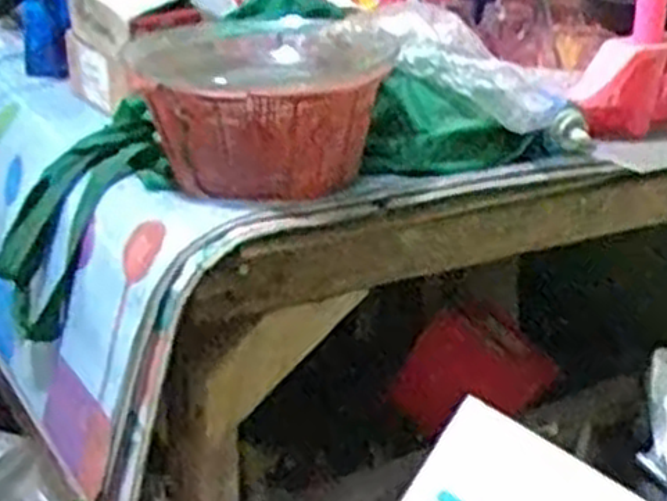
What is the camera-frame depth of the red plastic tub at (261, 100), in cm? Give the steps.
Edge pixels: (123, 56), (397, 56)
True size parallel to the image plane ≈ 21.9 cm
Apparent size = 397 - 123 = 274 px
Focal length ≈ 980 px
Depth = focal length · true size / apparent size = 980 · 21.9 / 274 = 78.3 cm
